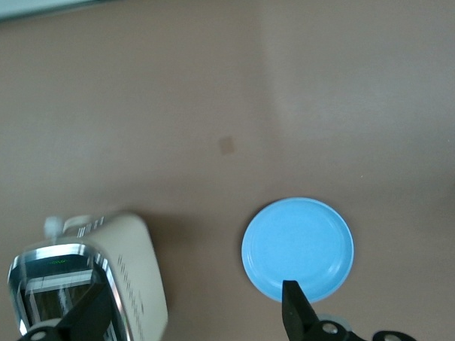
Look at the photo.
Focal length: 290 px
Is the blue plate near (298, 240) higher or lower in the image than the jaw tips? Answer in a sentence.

In the image, the blue plate near (298, 240) appears higher than the jaw tips.

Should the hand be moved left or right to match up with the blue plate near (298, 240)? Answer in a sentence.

From the hand's current position, the blue plate is to the right.

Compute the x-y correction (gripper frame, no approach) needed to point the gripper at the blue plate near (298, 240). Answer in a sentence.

In the gripper's own frame, pointing the fingers straight at the blue plate near (298, 240) calls for a shift of 160 millimeters right and 85 millimeters down.

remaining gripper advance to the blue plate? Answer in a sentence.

The approach depth from the fingertips to the blue plate is about 363 millimeters.

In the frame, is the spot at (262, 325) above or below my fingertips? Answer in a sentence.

In the frame, the spot at (262, 325) is below the fingertips.

